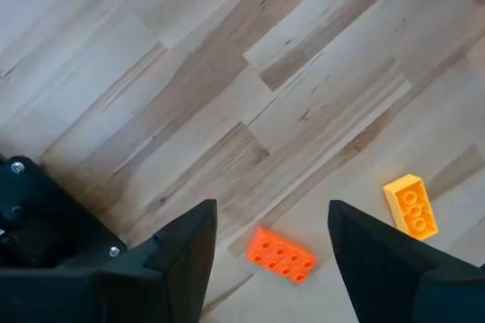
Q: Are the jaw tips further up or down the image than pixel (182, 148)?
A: down
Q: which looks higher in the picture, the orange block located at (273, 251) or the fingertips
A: the fingertips
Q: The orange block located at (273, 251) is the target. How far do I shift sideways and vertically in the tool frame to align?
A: 0.4 inches to the right / 4.8 inches down
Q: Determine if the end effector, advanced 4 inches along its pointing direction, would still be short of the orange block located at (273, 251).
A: yes
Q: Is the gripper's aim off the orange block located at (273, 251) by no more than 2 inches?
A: no
